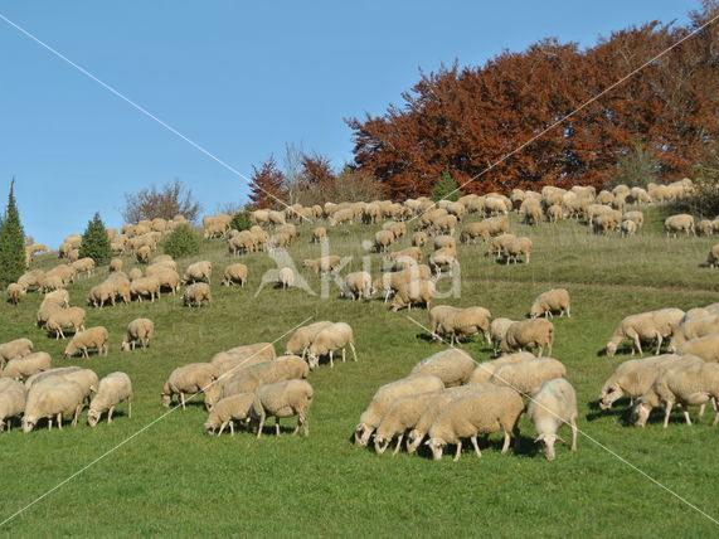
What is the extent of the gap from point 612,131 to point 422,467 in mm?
57543

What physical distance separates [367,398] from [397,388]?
3308 mm

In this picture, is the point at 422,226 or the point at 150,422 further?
the point at 422,226

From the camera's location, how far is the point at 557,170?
67.2 metres

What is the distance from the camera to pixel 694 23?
71.5m

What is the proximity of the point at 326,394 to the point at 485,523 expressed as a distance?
9.98m

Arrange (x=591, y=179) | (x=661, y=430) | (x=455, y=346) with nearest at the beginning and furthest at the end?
(x=661, y=430) < (x=455, y=346) < (x=591, y=179)

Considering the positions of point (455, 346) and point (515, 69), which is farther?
point (515, 69)

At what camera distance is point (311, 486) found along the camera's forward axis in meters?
13.0

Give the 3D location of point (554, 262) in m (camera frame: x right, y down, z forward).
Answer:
(8.86, -0.31, 36.18)

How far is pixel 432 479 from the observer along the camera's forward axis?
12937mm

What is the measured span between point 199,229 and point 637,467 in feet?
170

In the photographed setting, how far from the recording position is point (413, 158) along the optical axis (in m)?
71.5

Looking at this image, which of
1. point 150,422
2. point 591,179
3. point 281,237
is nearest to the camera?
point 150,422

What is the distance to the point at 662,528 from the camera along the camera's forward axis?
10.2m

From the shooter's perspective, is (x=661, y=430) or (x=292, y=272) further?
(x=292, y=272)

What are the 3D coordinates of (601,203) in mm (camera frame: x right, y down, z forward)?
(15113, -4133, 49801)

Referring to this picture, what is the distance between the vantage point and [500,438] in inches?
607

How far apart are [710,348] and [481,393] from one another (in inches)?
271

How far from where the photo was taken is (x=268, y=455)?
49.8 ft

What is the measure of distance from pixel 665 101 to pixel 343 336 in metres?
52.1

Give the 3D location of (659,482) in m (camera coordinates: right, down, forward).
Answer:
(4.45, 3.17, 11.83)

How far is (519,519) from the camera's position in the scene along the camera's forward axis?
11.0m
